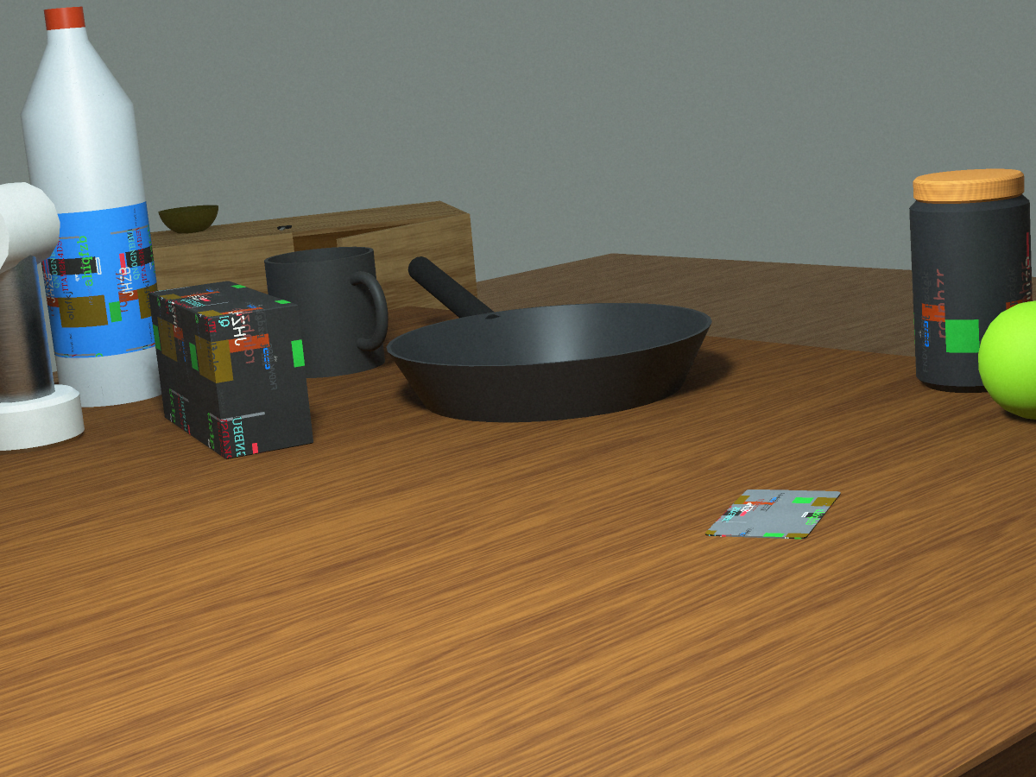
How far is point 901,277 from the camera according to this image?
639.7cm

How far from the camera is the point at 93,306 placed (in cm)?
137.6

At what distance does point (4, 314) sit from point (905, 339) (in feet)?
14.119

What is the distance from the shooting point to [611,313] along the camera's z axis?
4.552 feet

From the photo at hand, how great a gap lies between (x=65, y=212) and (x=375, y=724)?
77.3cm

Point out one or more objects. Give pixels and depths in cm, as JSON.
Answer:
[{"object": "pan", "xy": [540, 344], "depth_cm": 139.3}, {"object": "card", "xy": [773, 514], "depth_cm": 93.7}]

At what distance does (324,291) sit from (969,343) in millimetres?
524

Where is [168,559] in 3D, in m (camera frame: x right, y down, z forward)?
(-0.191, 0.094, 0.955)

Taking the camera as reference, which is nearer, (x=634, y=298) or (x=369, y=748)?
(x=369, y=748)

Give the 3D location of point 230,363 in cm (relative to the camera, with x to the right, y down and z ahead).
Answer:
(-19.2, -1.7, 116.6)

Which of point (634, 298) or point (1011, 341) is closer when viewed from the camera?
point (1011, 341)

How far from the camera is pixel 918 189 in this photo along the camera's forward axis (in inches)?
46.17

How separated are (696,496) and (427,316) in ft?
2.423

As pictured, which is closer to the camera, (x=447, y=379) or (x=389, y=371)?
(x=447, y=379)

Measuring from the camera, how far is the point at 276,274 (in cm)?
142.6

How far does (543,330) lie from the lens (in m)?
1.397

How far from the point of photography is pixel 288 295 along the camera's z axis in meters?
1.423

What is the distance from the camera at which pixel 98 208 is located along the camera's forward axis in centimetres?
136.4
